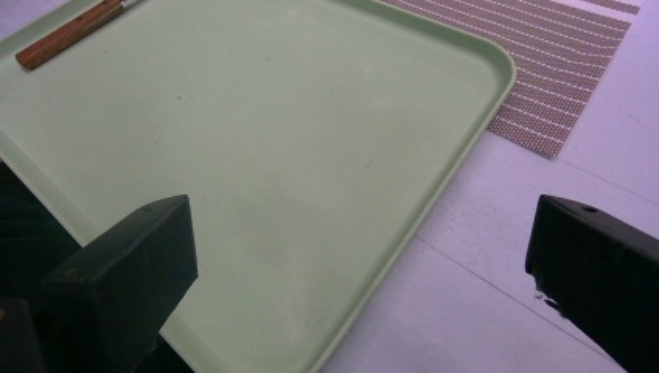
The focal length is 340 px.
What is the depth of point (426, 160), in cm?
20.5
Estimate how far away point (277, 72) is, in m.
0.256
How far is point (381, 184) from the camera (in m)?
0.200
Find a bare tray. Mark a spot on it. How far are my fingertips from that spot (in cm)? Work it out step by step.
Where the fingertips would meet: pixel (355, 205), depth ≈ 11.2 cm
Bare tray: pixel (311, 156), depth ≈ 21.5 cm
Ahead = object depth - fingertip depth = 21.5 - 11.2 = 10.3 cm
Right of the fingertips ≈ -2.0 cm
Down from the fingertips ≈ -2.6 cm
Distance = sqrt(ahead^2 + right^2 + down^2) = sqrt(10.3^2 + (-2.0)^2 + (-2.6)^2) = 10.8 cm
